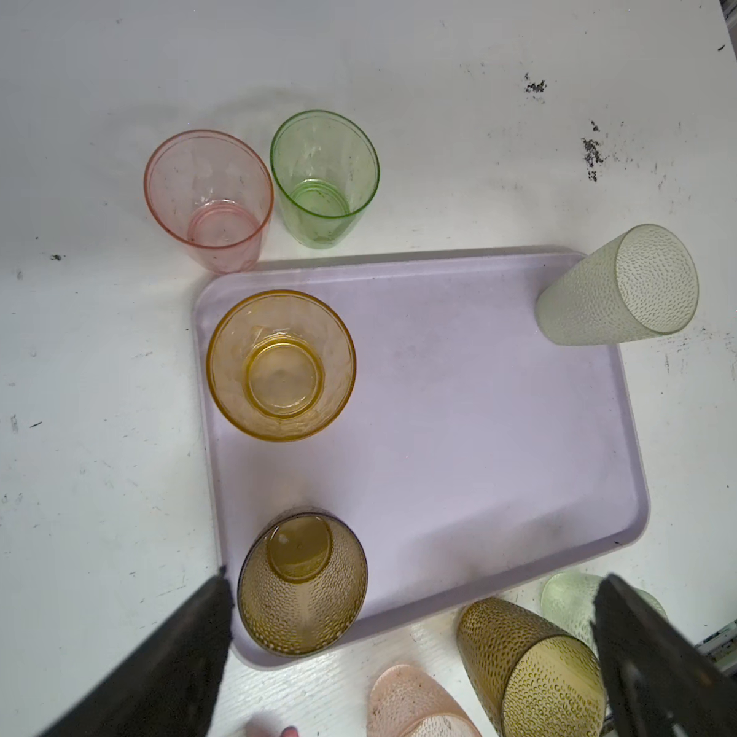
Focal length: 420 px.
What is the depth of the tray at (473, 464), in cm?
38.0
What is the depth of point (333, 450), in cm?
33.1
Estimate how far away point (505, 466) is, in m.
0.372
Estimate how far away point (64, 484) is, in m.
0.278
